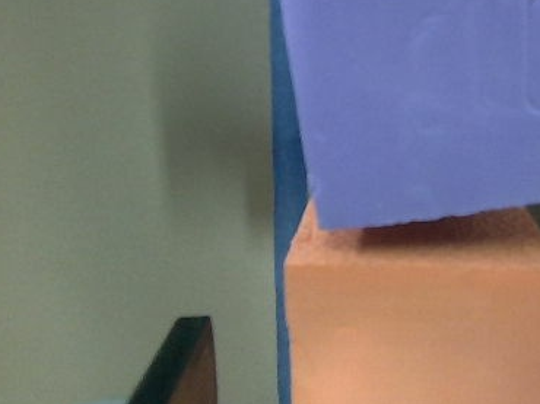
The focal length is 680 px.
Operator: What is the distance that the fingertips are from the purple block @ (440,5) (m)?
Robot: 0.076 m, roughly.
